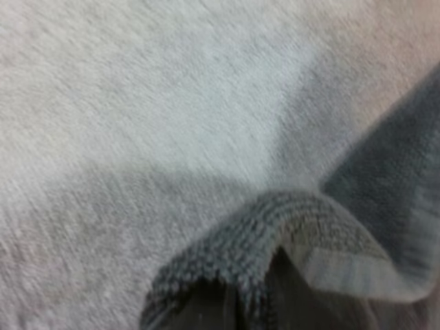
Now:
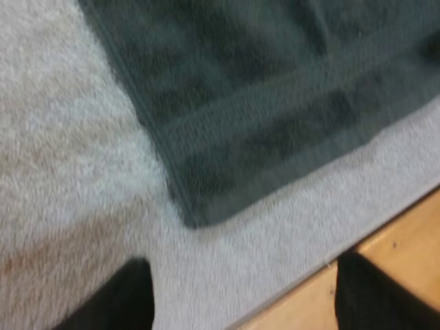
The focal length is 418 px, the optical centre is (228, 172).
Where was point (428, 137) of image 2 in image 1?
out of view
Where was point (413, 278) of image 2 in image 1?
out of view
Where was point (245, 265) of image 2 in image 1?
out of view
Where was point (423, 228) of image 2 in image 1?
out of view
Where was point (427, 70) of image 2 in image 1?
out of view
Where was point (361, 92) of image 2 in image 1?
out of view
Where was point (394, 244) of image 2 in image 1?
out of view
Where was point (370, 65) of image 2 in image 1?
out of view
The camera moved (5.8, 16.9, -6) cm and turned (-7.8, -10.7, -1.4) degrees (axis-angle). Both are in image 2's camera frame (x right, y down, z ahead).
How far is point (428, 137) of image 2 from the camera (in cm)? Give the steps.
Match in image 1: out of view, so can't triangulate
Depth by eye ~ 35.2 cm
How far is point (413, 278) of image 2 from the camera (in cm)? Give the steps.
Match in image 1: out of view, so can't triangulate
Depth by eye ~ 35.0 cm
